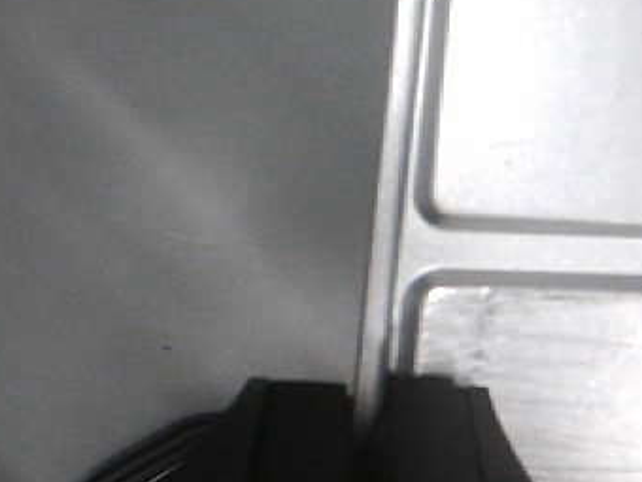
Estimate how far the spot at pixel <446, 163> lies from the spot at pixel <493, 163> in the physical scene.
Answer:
0.7 cm
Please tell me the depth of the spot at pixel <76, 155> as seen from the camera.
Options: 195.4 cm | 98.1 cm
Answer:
98.1 cm
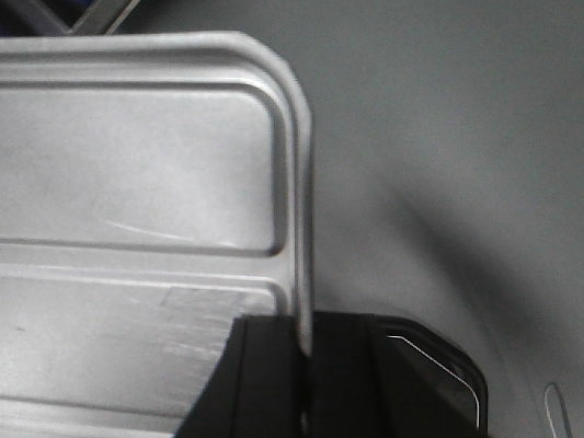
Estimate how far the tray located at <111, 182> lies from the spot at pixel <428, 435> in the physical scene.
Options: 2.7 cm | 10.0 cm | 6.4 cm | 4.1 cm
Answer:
10.0 cm
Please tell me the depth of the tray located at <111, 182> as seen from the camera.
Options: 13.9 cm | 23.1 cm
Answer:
13.9 cm
